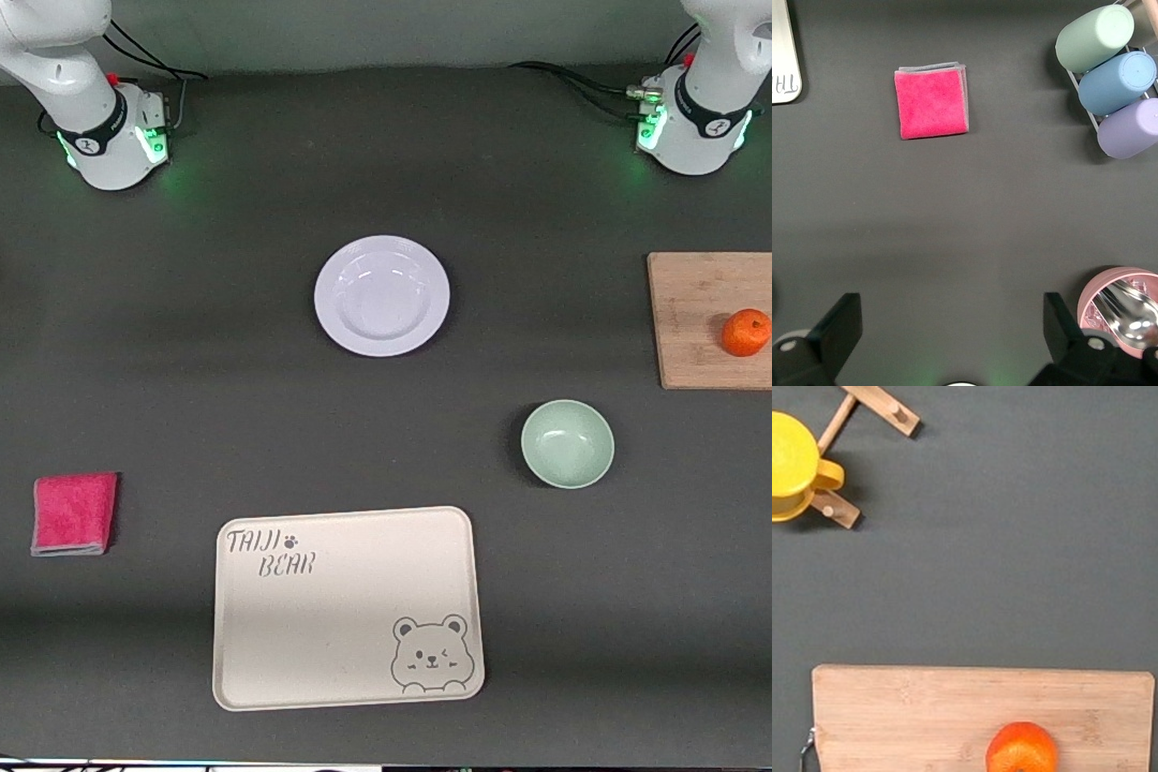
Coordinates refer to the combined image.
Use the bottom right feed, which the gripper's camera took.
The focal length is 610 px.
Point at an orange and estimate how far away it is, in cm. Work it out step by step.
Location: (1024, 761)
Edge pixels: (986, 761), (1058, 761)
Size in the image = 1058 - 986 = 72 px
Actual size ~ 6.5 cm
Depth = focal length * actual size / size in the image = 610 * 6.5 / 72 = 55.1 cm
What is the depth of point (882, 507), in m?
0.573
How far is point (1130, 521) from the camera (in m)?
0.570
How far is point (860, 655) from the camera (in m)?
0.599
